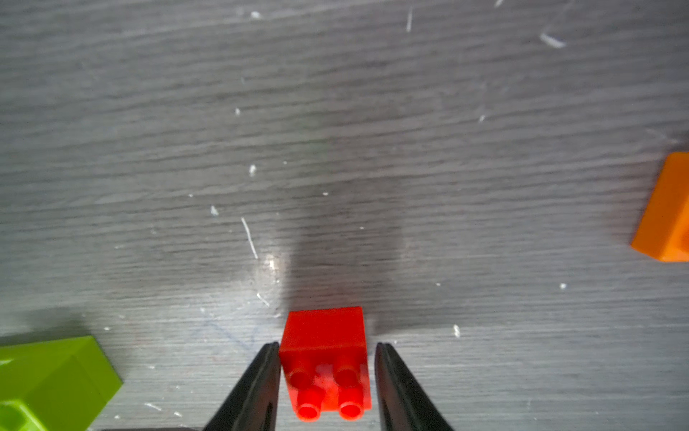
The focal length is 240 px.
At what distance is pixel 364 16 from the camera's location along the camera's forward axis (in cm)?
6.5

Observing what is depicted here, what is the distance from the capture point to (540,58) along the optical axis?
0.066 meters

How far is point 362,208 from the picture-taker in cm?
8.3

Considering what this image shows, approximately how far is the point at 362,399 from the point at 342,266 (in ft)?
0.139

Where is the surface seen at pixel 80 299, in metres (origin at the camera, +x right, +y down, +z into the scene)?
(-0.112, 0.034, 0.106)

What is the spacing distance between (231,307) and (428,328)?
0.082 metres

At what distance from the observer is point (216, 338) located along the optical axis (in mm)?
108

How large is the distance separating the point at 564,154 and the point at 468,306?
0.187 ft

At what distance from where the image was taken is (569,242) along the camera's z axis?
83mm

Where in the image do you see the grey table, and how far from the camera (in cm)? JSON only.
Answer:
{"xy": [335, 148], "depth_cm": 7.7}

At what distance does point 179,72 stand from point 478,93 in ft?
0.290

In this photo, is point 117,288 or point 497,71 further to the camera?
point 117,288

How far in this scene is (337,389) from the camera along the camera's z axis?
8.6 centimetres

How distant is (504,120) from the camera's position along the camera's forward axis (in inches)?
2.81

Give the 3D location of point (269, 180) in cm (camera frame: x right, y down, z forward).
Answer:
(-2.2, -1.2, 8.2)

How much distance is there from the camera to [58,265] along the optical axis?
100 millimetres

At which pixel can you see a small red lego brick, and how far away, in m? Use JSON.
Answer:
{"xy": [322, 328], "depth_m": 0.089}
